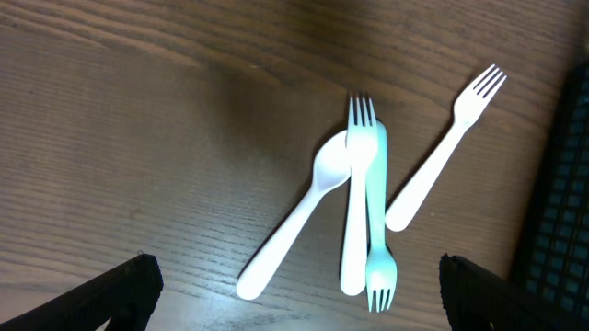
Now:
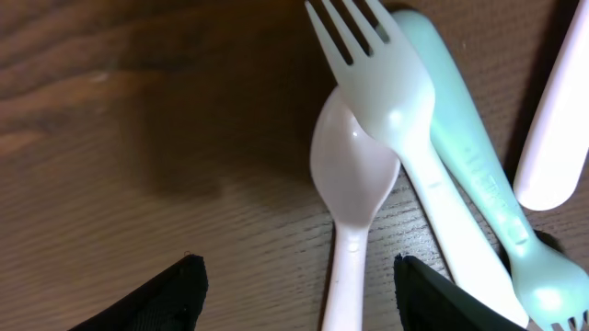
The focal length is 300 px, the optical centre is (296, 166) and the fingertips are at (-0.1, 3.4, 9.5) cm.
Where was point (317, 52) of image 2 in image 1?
[345, 115]
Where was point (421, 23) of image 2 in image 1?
[382, 128]
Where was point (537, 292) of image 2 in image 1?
[374, 271]
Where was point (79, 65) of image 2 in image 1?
[249, 57]
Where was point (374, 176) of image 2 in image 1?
[338, 173]
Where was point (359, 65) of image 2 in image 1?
[358, 127]
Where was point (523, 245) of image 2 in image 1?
[378, 242]
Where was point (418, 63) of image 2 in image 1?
[376, 139]
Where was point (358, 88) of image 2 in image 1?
[353, 134]
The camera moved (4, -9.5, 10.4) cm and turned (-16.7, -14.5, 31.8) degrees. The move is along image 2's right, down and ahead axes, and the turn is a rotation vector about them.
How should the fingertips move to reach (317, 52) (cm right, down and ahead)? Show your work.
In image 1: (345, 115)
Lens distortion: small
With the camera's turn undone = (345, 115) rotated by (16.7, 14.5, -31.8) degrees = (366, -31)
Shift in y = -31 - 52 = -83 px
Pixels from centre = -31 - 166 = -197 px
Depth = (focal length × move down - pixels from centre × move ahead) / shift = (300 × (-9.5) - (-197) × 10.4) / (-83) = (-2850 - (-2048.8)) / (-83) = -801.2 / (-83) = 9.7 cm
Right of the camera = (x - centre x) × depth / focal length = (317 - 296) × 9.7 / 300 = 0.7 cm
Down from the camera = (y - centre y) × depth / focal length = (52 - 166) × 9.7 / 300 = -3.7 cm
From the fingertips = (right, down, depth) - fingertips = (0.7, -3.7, 9.7) - (-0.1, 3.4, 9.5) = (0.8, -7.1, 0.2) cm
Between the fingers? no
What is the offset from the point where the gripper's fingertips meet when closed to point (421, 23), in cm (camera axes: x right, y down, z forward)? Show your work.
In image 1: (382, 128)
Lens distortion: small
With the camera's turn undone = (382, 128) rotated by (16.7, 14.5, -31.8) degrees = (415, -47)
Shift in y = -47 - 23 = -70 px
Pixels from centre = -47 - 166 = -213 px
Depth = (focal length × move down - pixels from centre × move ahead) / shift = (300 × (-9.5) - (-213) × 10.4) / (-70) = (-2850 - (-2215.2)) / (-70) = -634.8 / (-70) = 9.1 cm
Right of the camera = (x - centre x) × depth / focal length = (421 - 296) × 9.1 / 300 = 3.8 cm
Down from the camera = (y - centre y) × depth / focal length = (23 - 166) × 9.1 / 300 = -4.3 cm
From the fingertips = (right, down, depth) - fingertips = (3.8, -4.3, 9.1) - (-0.1, 3.4, 9.5) = (3.9, -7.7, -0.4) cm
Between the fingers? no
